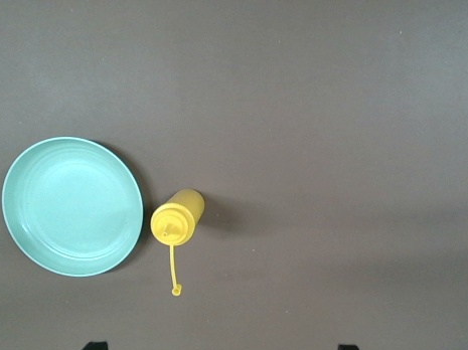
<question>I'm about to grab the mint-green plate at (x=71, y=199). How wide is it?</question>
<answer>~19.8 cm.</answer>
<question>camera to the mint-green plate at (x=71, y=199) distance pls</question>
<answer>~55.7 cm.</answer>
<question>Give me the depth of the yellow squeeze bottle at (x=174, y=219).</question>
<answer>~40.9 cm.</answer>
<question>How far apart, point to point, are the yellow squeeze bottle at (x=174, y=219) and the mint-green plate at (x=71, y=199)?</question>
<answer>~23.2 cm.</answer>
